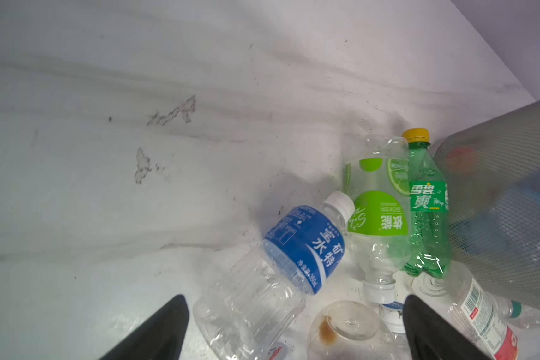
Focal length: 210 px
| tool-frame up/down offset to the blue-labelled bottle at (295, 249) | down by 0.032 m |
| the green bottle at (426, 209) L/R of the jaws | right |
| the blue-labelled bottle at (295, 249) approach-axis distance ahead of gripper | 0.071 m |
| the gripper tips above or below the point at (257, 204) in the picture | below |
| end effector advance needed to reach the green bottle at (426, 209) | 0.131 m |
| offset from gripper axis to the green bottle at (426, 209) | right by 0.141 m, down by 0.036 m |
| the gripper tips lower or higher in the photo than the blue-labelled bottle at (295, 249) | lower |
